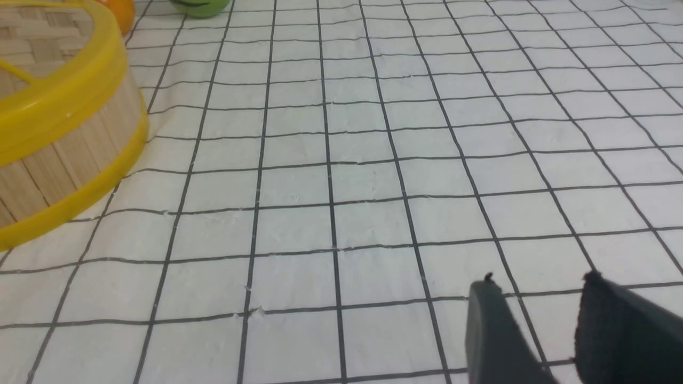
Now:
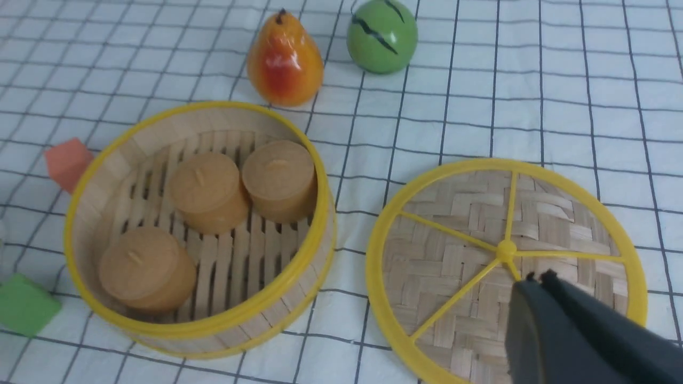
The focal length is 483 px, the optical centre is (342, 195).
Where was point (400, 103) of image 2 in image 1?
[224, 33]
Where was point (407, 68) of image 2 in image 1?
[230, 13]
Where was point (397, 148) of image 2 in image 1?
[221, 61]
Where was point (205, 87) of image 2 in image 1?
hidden
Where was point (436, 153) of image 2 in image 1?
[262, 60]
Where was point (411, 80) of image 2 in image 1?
[234, 20]
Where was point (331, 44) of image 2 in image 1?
[150, 4]
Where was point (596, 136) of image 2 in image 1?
[414, 35]
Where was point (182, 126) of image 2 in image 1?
out of view
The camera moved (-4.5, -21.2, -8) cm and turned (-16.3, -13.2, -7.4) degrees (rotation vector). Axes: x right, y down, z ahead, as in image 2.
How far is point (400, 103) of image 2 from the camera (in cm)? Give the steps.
Same point in image 1: (224, 33)
Lens distortion: small
Without the rotation = (224, 33) rotated by (16.3, 13.2, 7.4) degrees = (363, -143)
Shift in y = -143 - 103 = -246 px
Pixels from centre = -143 - 195 = -338 px
Depth = (focal length * move down - pixels from centre * move ahead) / shift = (483 * (-21.2) - (-338) * (-8)) / (-246) = (-10239.6 - 2704) / (-246) = -12943.6 / (-246) = 52.6 cm
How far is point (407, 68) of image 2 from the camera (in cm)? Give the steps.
Same point in image 1: (230, 13)
Lens distortion: small
Without the rotation = (230, 13) rotated by (16.3, 13.2, 7.4) degrees = (372, -170)
Shift in y = -170 - 68 = -238 px
Pixels from centre = -170 - 195 = -365 px
Depth = (focal length * move down - pixels from centre * move ahead) / shift = (483 * (-21.2) - (-365) * (-8)) / (-238) = (-10239.6 - 2920) / (-238) = -13159.6 / (-238) = 55.3 cm
